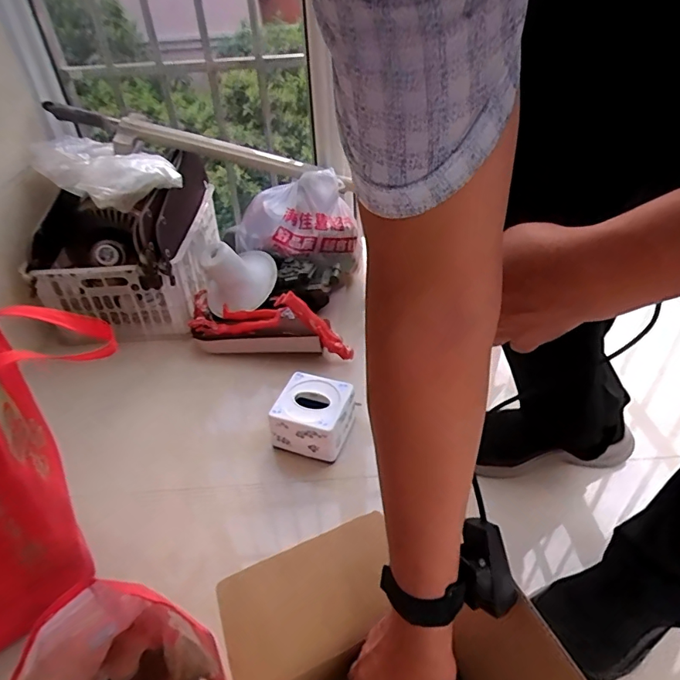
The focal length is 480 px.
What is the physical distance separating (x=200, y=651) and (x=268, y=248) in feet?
2.40

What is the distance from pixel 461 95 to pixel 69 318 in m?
0.56

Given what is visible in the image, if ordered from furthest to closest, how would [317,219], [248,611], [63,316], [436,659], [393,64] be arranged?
[317,219] → [63,316] → [248,611] → [436,659] → [393,64]

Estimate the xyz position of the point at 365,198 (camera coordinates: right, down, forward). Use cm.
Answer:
(1.3, -7.1, 23.9)

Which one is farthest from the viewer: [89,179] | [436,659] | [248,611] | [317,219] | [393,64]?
[317,219]

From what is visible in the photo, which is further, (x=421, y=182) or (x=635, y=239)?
(x=635, y=239)

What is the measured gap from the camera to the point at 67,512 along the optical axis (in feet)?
1.86

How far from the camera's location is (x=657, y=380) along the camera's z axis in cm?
116.1

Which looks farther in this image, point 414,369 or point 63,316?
point 63,316

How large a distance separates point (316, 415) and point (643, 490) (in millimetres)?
1062

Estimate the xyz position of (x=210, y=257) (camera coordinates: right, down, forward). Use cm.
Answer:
(-24.4, -15.5, 89.8)

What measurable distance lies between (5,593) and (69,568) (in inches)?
2.48

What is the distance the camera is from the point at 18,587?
0.53 m

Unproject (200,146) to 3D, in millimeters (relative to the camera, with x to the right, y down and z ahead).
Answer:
(-318, -442, 1088)

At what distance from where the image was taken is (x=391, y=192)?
22.2 cm

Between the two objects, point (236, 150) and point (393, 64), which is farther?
point (236, 150)

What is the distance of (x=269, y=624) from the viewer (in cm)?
46.4

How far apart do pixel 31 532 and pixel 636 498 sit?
4.577ft

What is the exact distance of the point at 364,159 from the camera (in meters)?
0.22

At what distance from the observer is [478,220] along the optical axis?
0.770ft

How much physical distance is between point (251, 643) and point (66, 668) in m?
0.20

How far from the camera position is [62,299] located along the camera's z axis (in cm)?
95.5

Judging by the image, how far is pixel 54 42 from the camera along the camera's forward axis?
3.388 ft
